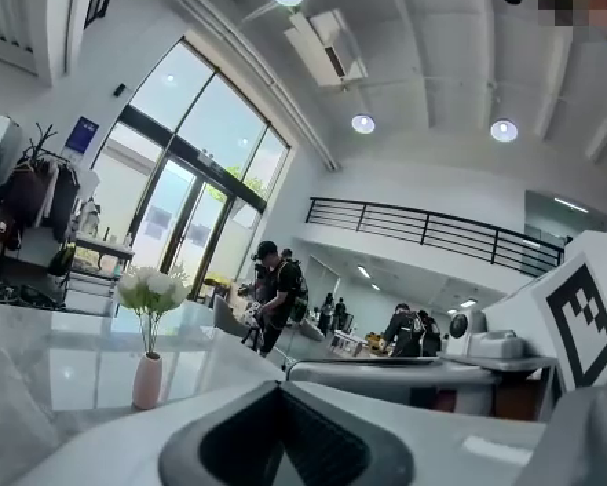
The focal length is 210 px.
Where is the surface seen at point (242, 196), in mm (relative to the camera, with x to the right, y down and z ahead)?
(-1282, -1037, 4389)

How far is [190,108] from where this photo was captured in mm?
3119

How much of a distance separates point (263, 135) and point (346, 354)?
5210 mm

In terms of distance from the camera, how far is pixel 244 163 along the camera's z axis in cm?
430.1

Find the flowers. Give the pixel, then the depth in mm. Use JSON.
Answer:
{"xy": [152, 289], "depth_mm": 296}

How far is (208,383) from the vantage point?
1.531ft

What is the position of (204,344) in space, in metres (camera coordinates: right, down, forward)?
(-0.399, 0.408, 0.715)

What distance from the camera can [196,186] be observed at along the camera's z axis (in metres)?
3.544

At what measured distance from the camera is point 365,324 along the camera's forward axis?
240.60 inches

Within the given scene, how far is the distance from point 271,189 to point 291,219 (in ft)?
2.967

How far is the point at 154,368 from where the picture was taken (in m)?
0.288

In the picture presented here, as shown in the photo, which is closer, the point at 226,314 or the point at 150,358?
the point at 150,358

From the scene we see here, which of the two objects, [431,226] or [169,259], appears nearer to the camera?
[169,259]

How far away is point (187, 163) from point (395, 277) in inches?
220.46

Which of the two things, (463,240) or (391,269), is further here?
(391,269)

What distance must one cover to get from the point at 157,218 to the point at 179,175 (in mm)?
850

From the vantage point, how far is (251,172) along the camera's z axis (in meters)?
4.499

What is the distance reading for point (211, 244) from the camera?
155.27 inches
